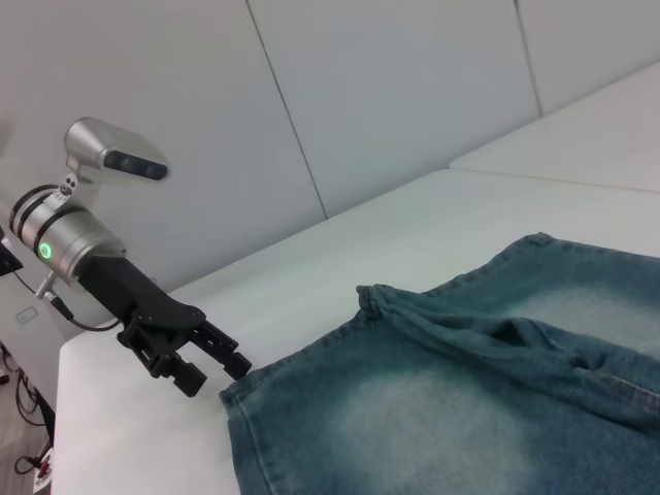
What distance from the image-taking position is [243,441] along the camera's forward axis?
44.9 centimetres

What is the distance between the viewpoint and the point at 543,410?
0.364 metres

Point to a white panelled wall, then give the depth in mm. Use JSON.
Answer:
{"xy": [392, 93], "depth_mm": 914}

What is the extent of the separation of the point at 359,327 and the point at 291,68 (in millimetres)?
455

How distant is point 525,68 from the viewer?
0.973 m

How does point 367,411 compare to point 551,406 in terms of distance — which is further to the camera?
point 367,411

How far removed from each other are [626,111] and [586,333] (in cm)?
56.4

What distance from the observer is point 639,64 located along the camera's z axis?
1.044m

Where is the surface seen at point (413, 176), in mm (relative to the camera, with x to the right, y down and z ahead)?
(119, -111, 960)

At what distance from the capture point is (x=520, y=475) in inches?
13.01

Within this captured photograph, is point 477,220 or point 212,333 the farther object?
point 477,220

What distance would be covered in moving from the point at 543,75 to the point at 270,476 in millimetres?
807

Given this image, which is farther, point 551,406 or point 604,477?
point 551,406

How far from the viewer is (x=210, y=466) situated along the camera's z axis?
17.51 inches

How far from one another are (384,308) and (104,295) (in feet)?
0.757

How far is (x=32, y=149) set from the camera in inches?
30.47

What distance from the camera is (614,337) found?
41.5 cm

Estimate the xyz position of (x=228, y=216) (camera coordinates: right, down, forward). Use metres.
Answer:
(-0.152, -0.047, 0.884)
